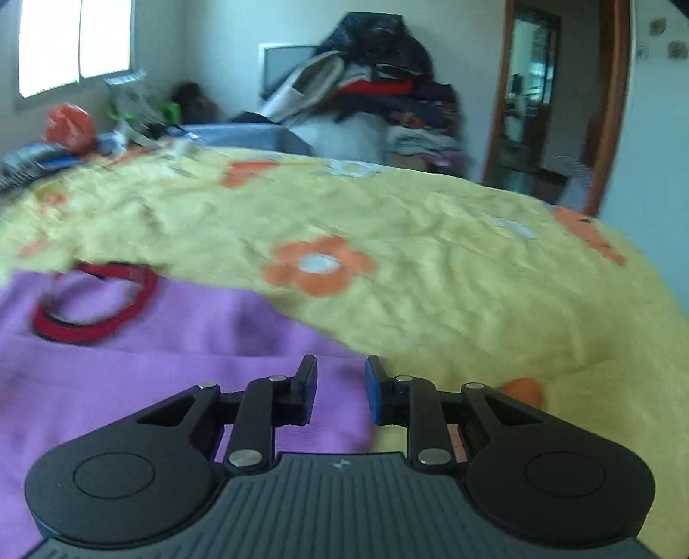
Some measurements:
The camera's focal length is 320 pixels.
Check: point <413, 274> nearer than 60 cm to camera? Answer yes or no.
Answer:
Yes.
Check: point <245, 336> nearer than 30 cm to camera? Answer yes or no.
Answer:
Yes.
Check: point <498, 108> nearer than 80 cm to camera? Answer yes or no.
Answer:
No.
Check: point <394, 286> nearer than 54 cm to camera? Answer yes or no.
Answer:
Yes.
